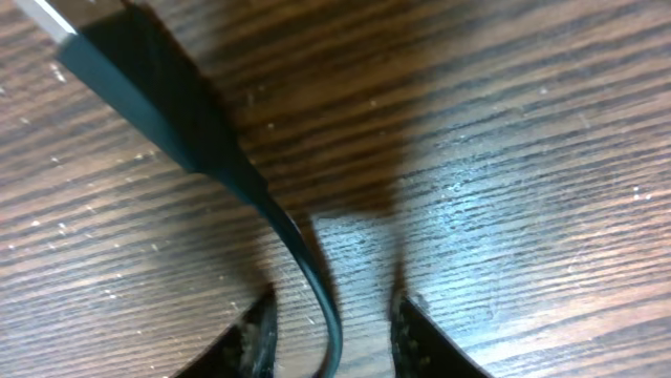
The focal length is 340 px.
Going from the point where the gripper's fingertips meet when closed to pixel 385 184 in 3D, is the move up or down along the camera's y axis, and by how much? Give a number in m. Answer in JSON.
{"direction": "up", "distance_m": 0.035}

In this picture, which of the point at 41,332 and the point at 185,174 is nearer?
the point at 185,174

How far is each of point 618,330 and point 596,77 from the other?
81mm

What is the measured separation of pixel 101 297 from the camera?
0.311 feet

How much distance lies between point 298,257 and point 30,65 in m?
0.065

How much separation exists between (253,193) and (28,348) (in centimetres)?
10.1

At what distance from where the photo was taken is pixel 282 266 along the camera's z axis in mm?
87

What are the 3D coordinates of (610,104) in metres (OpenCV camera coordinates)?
(0.052, -0.016, 0.064)

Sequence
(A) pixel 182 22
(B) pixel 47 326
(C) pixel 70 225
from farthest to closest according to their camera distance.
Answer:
(B) pixel 47 326 → (C) pixel 70 225 → (A) pixel 182 22

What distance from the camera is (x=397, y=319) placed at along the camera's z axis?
8.1 cm

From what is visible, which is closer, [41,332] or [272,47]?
[272,47]

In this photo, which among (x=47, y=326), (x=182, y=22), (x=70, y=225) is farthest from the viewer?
(x=47, y=326)

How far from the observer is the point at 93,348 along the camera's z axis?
0.353 ft

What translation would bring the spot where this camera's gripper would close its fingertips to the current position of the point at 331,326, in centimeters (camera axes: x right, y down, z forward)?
(0.0, 0.5, 0.2)

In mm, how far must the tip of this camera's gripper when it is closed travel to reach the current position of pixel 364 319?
10

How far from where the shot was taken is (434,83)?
0.205 ft

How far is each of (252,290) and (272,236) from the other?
2.0cm

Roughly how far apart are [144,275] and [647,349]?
0.149m

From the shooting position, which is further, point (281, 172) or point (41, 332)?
point (41, 332)

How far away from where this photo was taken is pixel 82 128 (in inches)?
2.69

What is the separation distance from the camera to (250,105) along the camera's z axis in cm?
6.5

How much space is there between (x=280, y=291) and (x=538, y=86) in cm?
7.6

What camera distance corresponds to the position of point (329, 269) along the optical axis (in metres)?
0.088

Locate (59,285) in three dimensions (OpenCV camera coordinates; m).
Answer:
(-0.076, 0.026, 0.092)

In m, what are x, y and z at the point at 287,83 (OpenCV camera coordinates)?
(-0.009, -0.020, 0.063)

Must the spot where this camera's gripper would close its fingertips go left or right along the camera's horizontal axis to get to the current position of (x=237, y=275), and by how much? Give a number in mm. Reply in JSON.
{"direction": "left", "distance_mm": 25}

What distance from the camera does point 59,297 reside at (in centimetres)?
9.5
